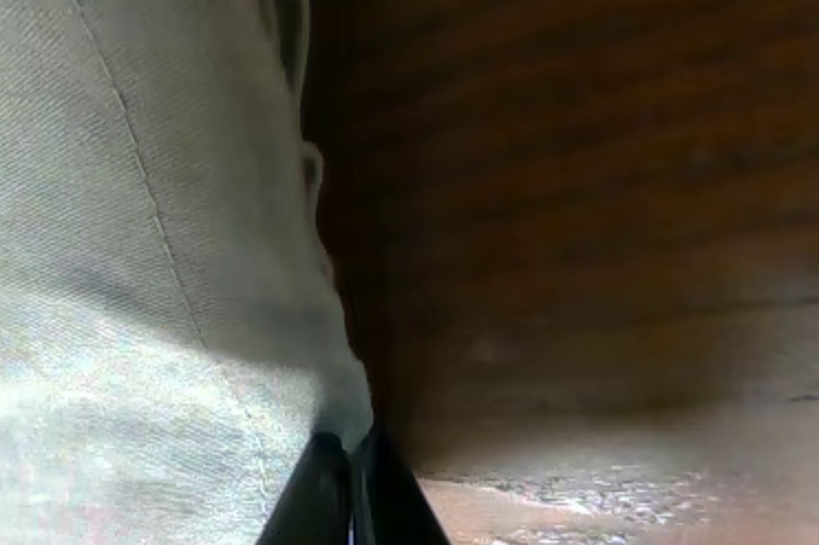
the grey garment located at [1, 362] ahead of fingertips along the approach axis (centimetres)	1.0
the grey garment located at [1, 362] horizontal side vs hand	left
